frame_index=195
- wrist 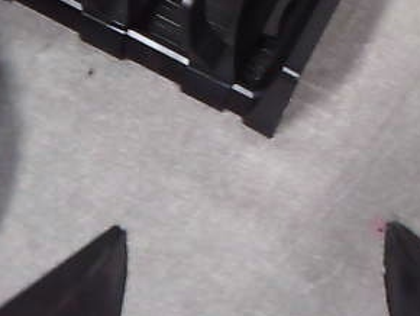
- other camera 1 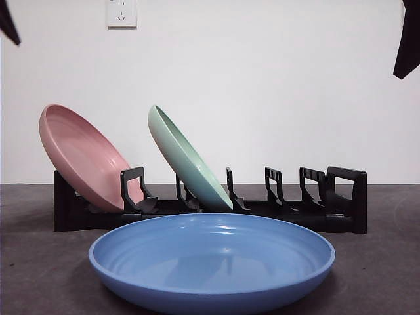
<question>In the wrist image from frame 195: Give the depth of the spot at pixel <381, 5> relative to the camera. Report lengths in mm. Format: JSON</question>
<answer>{"answer_mm": 340}</answer>
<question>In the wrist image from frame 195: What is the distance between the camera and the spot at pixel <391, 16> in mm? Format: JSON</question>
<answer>{"answer_mm": 339}</answer>
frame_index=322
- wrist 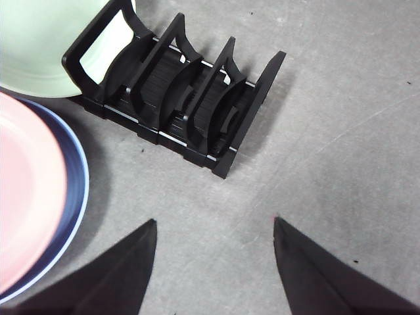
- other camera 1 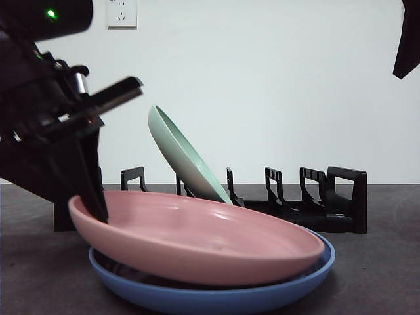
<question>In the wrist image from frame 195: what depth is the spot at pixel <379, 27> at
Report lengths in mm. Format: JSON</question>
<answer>{"answer_mm": 337}</answer>
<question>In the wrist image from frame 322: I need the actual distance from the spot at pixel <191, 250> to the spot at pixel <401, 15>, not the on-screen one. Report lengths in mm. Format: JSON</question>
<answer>{"answer_mm": 442}</answer>
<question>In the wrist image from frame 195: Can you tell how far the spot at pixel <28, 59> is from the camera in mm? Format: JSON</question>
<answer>{"answer_mm": 323}</answer>
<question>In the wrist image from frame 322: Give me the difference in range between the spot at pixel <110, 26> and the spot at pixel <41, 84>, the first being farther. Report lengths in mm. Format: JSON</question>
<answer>{"answer_mm": 45}</answer>
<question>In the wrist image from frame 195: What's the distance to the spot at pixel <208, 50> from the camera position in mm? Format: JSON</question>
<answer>{"answer_mm": 287}</answer>
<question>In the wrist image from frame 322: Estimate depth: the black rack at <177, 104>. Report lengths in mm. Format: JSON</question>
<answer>{"answer_mm": 329}</answer>
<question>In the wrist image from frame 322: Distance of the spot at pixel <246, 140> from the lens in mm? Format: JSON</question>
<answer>{"answer_mm": 338}</answer>
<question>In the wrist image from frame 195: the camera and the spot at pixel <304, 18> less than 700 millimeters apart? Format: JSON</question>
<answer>{"answer": true}</answer>
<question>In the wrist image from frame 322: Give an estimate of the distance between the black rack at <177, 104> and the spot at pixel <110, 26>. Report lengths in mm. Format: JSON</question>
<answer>{"answer_mm": 116}</answer>
